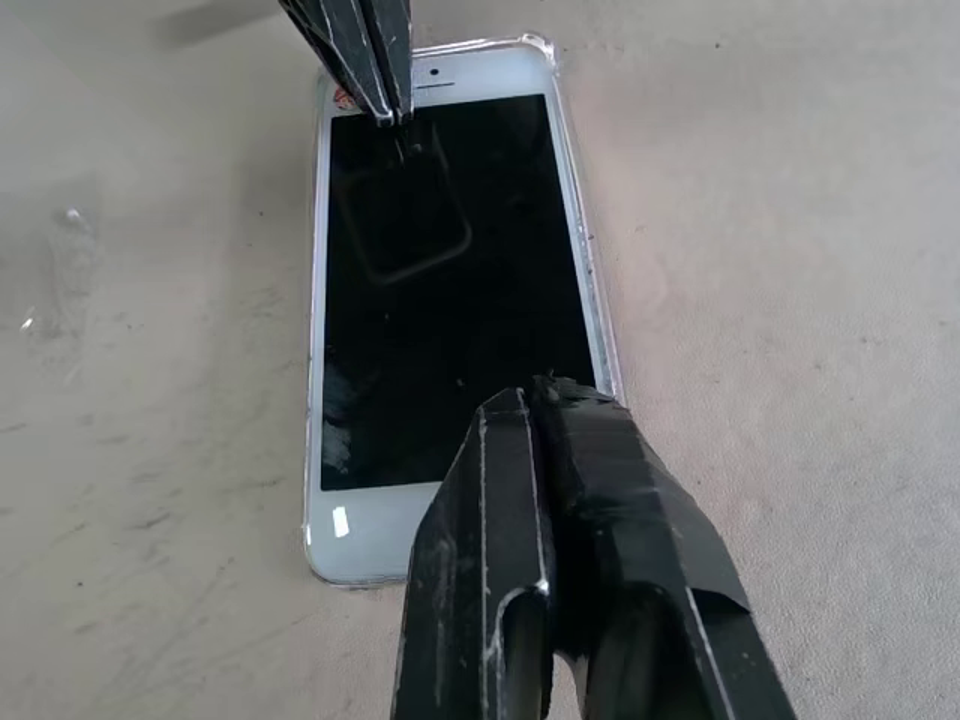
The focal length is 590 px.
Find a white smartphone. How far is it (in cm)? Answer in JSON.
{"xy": [408, 351], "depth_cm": 12.0}
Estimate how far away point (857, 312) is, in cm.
12.3
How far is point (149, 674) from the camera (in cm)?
10.8
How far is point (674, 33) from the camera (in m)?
0.15
